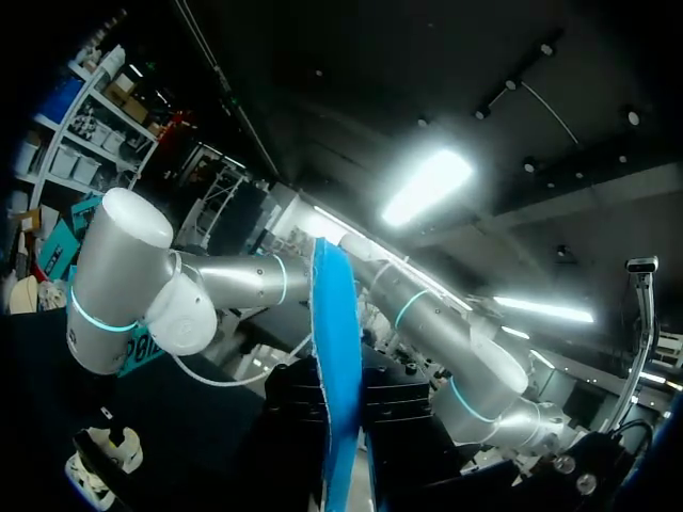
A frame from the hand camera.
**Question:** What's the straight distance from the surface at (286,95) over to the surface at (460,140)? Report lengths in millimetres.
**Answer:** Roughly 2103 millimetres.

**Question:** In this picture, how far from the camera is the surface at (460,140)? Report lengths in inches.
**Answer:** Roughly 63.3 inches.

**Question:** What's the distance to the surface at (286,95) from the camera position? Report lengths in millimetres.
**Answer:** Roughly 2181 millimetres.

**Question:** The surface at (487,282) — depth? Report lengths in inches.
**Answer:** Roughly 133.5 inches.

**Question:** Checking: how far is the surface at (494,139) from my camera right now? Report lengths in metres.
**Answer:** Roughly 1.339 metres.

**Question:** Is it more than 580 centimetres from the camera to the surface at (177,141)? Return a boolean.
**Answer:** False

